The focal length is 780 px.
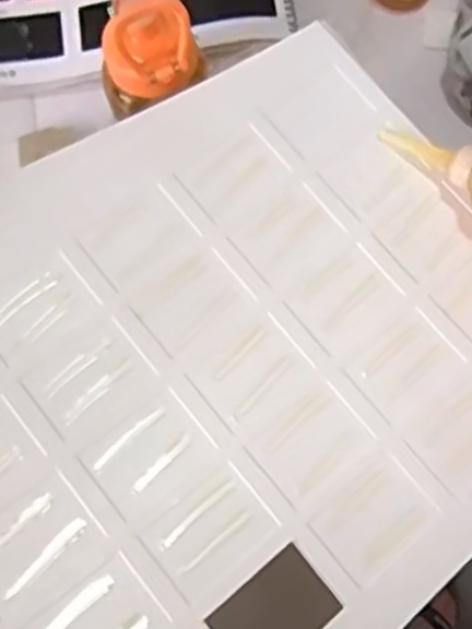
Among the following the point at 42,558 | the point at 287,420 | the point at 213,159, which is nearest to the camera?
the point at 42,558

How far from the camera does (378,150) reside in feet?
1.851

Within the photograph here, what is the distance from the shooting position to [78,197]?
21.27 inches

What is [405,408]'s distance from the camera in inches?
19.86

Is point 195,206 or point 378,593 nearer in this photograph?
point 378,593

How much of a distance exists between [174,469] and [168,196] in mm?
186

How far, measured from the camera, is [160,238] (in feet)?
1.748

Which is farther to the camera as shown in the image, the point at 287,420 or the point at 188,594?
the point at 287,420

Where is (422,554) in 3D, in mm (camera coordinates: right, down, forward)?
(114, 146, 476)

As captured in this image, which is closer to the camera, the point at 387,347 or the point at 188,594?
the point at 188,594

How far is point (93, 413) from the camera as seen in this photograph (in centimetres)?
49.0

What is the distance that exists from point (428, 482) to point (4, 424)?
0.263 m

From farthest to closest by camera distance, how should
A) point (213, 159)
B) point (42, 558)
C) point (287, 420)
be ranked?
point (213, 159)
point (287, 420)
point (42, 558)

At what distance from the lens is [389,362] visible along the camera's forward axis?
516 mm

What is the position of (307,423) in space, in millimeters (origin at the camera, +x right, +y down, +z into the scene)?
(46, 69, 500)

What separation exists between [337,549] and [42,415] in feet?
0.644

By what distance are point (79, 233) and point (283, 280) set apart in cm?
14.0

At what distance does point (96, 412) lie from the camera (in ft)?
1.611

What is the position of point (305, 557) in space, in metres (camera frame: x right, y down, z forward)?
(0.042, 0.145, 0.470)

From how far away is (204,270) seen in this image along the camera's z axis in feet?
1.736

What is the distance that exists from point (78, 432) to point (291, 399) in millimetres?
134

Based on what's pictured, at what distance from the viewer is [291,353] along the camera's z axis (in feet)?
1.687

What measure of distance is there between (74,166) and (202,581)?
0.952ft
